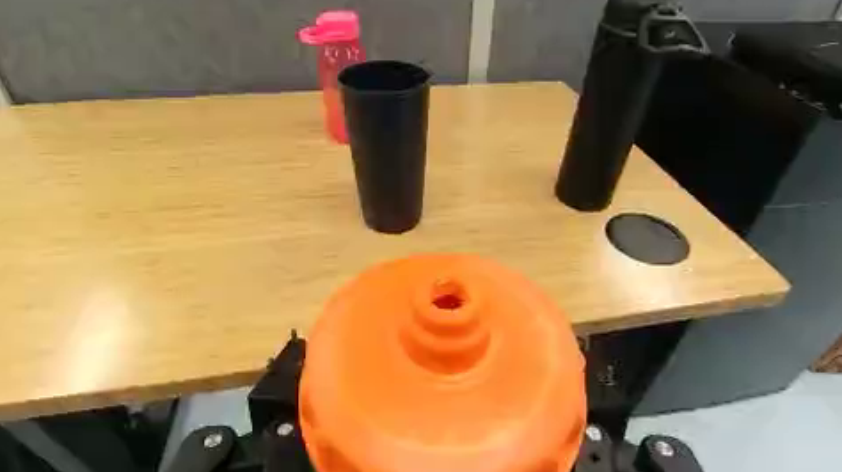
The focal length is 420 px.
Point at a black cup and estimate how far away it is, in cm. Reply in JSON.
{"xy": [386, 142], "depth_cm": 40.3}
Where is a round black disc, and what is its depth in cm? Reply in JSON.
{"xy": [647, 238], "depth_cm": 49.5}
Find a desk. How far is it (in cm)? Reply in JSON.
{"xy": [121, 231], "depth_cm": 47.5}
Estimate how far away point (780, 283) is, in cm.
44.4
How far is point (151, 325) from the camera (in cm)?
38.0
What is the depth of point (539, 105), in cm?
78.4
